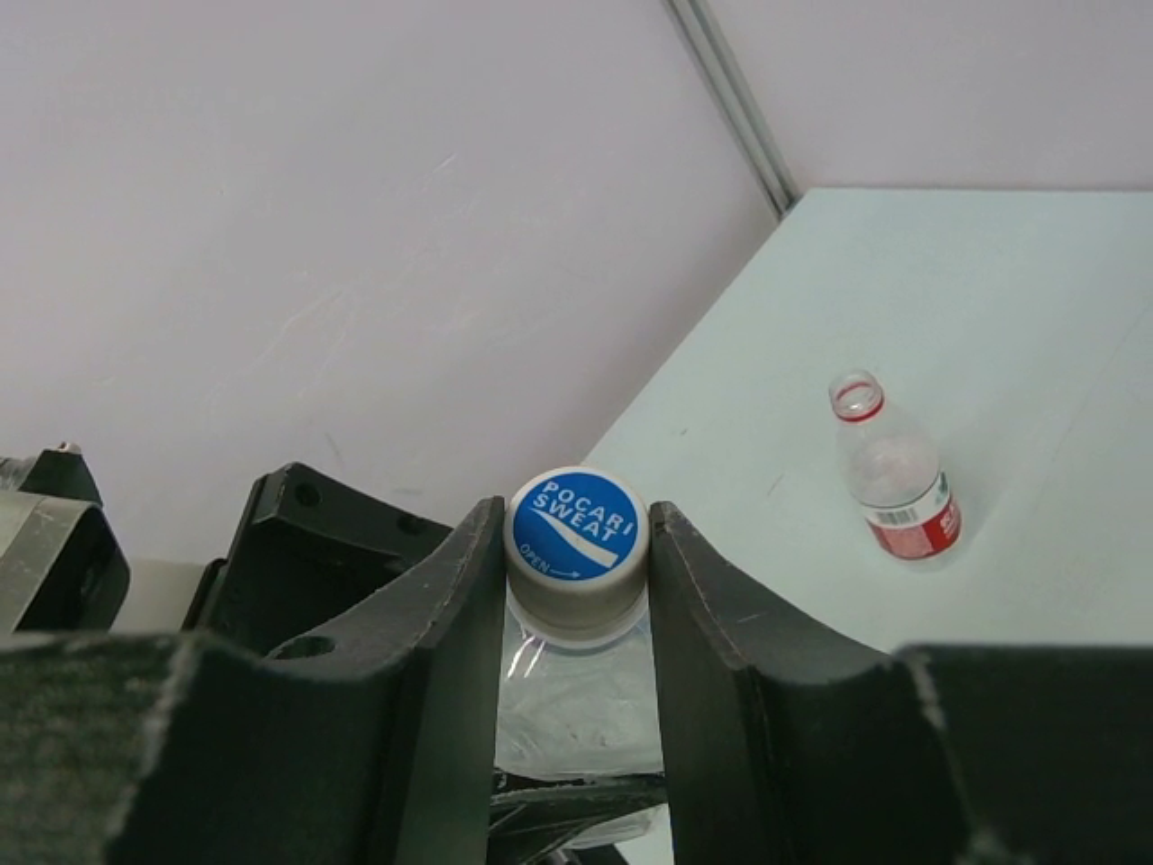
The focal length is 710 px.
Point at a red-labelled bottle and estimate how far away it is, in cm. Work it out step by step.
Location: (890, 460)
Edge pixels: (847, 486), (932, 443)
Size in the image = √((932 - 847)² + (486 - 443)²) = 95 px
Physical size ≈ 6.1 cm
Depth = focal length × physical size / size in the image = 710 × 6.1 / 95 = 45.6 cm
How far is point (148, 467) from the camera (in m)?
0.641
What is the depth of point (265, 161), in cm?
62.0
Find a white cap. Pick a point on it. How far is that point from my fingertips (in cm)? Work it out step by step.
Where the fingertips would meet: pixel (578, 516), depth ≈ 14.9 cm
White cap: pixel (573, 521), depth ≈ 13.2 cm
Forward = object depth - fingertip depth = 13.2 - 14.9 = -1.7 cm
Right of the fingertips ≈ -0.1 cm
Down from the fingertips ≈ -0.1 cm
Total distance = √(forward² + right² + down²) = √((-1.7)² + (-0.1)² + (-0.1)²) = 1.7 cm
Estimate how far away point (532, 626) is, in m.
0.138
